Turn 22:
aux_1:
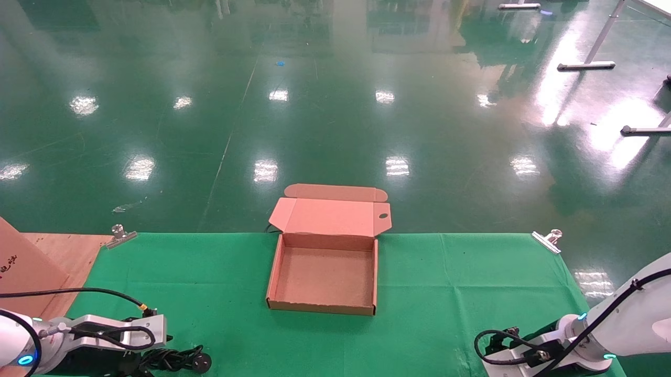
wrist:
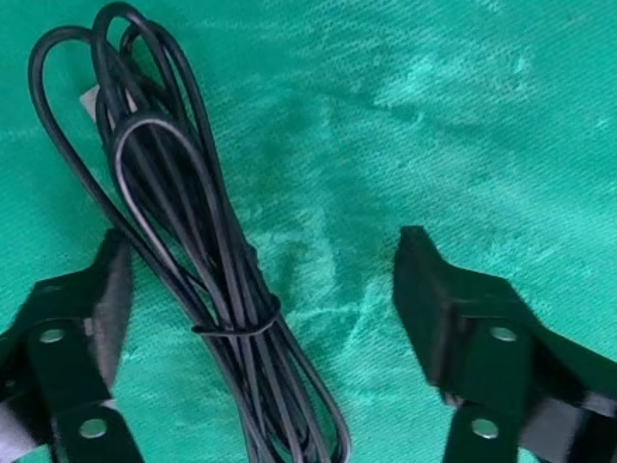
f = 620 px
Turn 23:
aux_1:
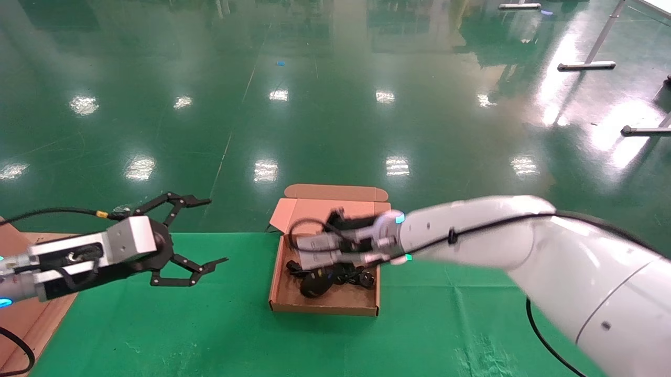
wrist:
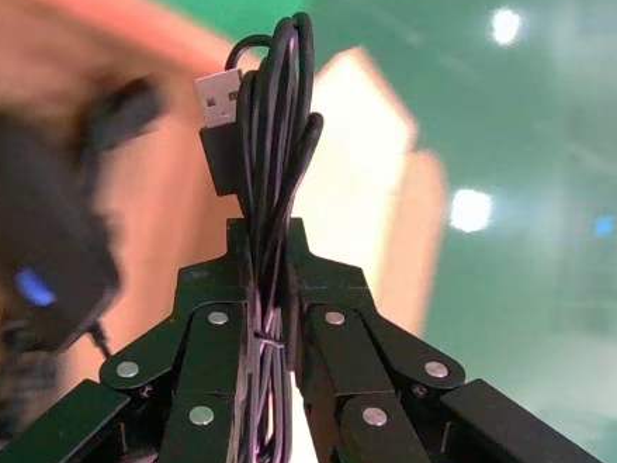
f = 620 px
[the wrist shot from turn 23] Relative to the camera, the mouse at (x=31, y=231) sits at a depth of 227 mm.
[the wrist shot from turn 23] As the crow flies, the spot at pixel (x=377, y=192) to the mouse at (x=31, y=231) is 268 mm.
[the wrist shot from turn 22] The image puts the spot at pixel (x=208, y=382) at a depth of 175 mm.
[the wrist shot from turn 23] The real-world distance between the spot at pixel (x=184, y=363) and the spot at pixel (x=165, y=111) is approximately 217 mm.
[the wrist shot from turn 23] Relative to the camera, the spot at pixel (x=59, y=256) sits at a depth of 231 mm.
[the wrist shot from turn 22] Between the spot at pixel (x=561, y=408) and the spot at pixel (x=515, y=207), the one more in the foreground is the spot at pixel (x=561, y=408).
